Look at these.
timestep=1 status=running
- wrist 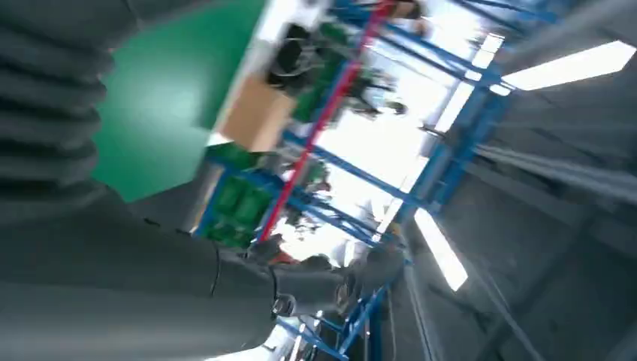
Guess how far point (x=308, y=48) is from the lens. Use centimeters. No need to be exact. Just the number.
98
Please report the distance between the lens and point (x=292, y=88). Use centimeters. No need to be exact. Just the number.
104
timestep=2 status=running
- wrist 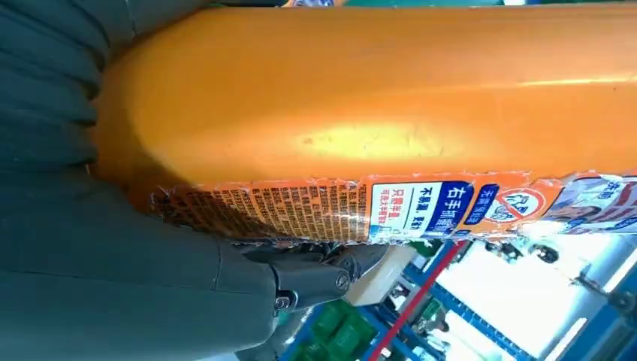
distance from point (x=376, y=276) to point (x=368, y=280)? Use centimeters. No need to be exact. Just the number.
2
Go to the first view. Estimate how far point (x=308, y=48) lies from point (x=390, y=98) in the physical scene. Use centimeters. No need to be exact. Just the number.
225
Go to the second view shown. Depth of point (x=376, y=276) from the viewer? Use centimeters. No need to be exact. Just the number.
81
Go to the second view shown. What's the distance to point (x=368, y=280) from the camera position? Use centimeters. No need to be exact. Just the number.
81
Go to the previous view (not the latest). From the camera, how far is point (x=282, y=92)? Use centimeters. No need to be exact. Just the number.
98
